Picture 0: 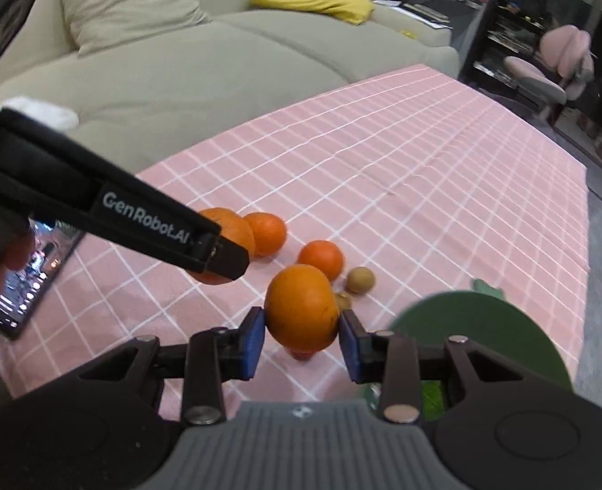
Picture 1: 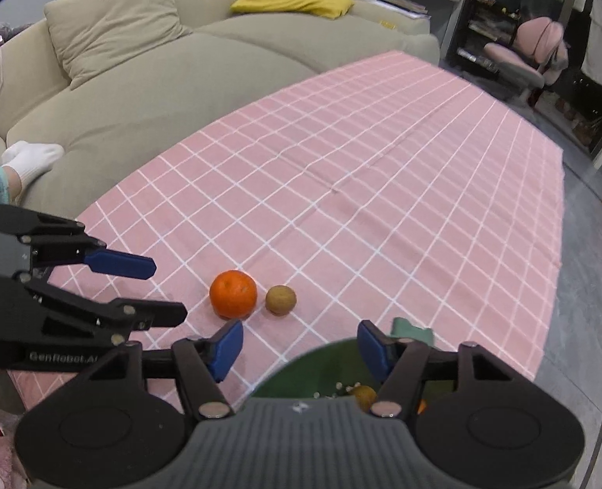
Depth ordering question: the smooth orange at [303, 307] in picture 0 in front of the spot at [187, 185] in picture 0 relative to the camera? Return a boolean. True
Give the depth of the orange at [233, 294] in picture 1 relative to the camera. About 24.0 centimetres.
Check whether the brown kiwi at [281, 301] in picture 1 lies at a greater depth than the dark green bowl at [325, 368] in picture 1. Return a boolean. True
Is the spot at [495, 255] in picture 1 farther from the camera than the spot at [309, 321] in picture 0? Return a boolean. True
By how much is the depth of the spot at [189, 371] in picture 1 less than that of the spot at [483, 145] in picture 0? 52.7 centimetres.
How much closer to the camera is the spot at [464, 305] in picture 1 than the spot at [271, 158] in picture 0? 16.3 centimetres.
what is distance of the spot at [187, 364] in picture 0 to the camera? About 7.7 centimetres.
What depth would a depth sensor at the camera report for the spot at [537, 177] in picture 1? About 44.7 centimetres.
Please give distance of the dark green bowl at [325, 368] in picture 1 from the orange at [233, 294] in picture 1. About 10.0 centimetres.
